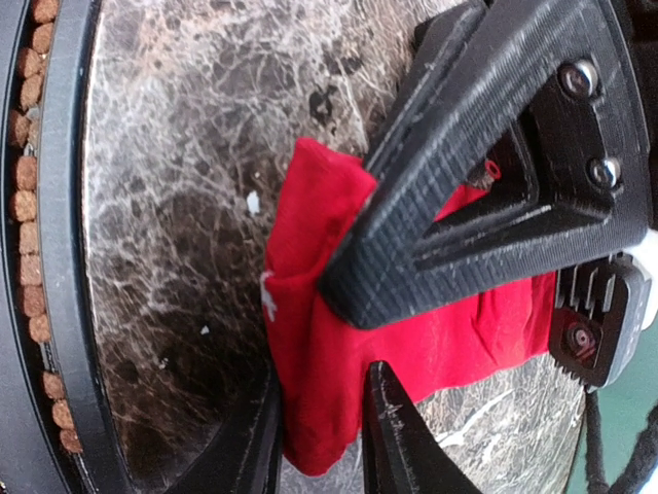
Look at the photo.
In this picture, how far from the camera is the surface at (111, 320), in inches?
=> Approximately 2.8in
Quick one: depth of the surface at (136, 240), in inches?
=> Approximately 2.9in
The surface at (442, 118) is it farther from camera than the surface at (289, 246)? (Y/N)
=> N
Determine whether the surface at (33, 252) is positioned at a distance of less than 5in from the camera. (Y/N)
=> Y
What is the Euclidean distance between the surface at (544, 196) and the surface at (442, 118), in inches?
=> Approximately 1.7in
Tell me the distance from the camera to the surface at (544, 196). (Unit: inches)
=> Approximately 3.0in
